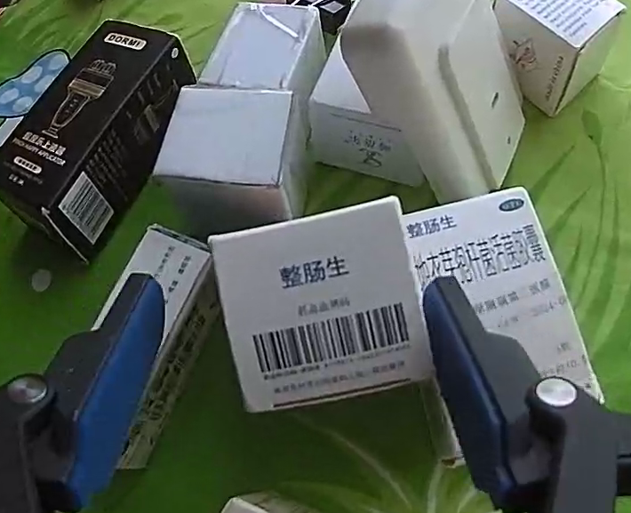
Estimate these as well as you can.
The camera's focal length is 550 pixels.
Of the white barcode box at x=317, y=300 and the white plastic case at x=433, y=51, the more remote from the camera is the white plastic case.
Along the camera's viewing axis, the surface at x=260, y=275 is 0.11 m out.
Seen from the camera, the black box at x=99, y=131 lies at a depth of 0.17 m.
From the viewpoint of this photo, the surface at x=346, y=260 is 0.11 m away.
